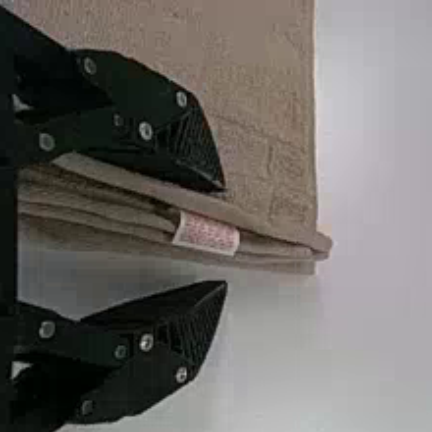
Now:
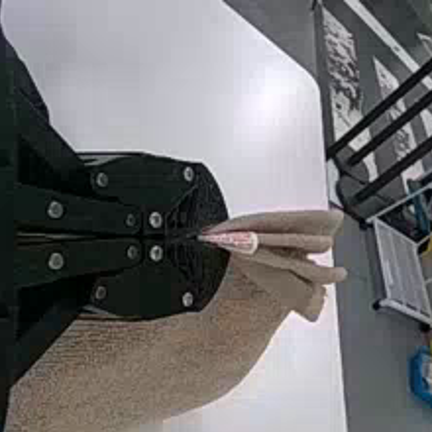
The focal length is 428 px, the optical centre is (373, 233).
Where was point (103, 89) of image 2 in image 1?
out of view
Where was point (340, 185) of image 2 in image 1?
out of view
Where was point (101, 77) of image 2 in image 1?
out of view
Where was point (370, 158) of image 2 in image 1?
out of view
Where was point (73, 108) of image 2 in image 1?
out of view
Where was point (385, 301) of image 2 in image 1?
out of view
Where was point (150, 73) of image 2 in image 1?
out of view
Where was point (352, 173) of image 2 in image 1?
out of view
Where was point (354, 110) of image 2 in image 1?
out of view
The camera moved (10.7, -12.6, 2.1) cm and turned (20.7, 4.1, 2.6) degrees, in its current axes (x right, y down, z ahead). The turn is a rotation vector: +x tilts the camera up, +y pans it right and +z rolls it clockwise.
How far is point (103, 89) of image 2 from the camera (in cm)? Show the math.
In image 1: out of view, so can't triangulate
Estimated depth ≈ 43.9 cm
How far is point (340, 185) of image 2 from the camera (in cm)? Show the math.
In image 1: out of view, so can't triangulate
Estimated depth ≈ 235.5 cm
